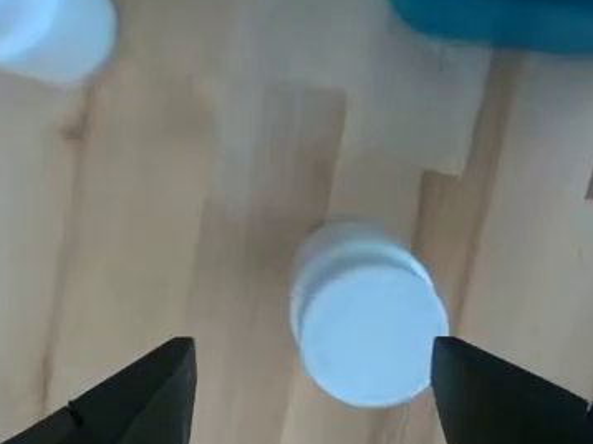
Is the gripper currently to the right of the bottle located at (365, 317), so that it must move left?
=> No
